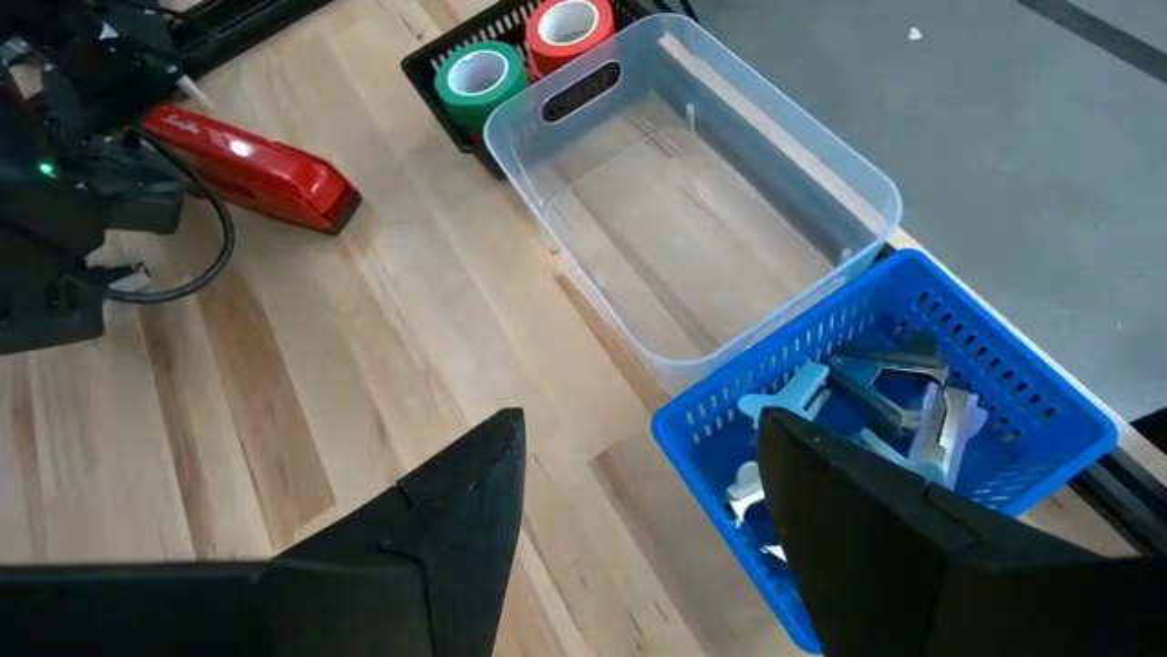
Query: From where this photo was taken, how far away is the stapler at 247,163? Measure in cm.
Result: 40.8
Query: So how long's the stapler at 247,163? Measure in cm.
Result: 17.0
